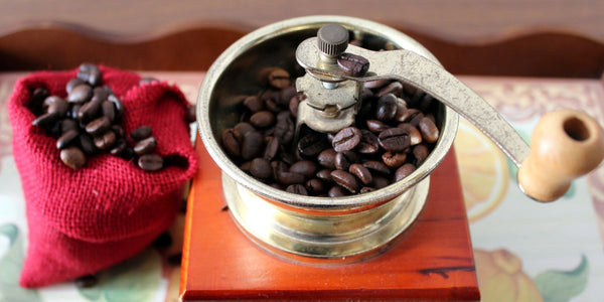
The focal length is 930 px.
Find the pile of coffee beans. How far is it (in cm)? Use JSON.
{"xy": [340, 152], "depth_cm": 36.3}
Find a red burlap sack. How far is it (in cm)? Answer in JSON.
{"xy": [103, 185], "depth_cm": 39.3}
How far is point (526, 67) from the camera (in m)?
0.54
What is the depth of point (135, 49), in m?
0.52
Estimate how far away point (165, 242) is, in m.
0.45
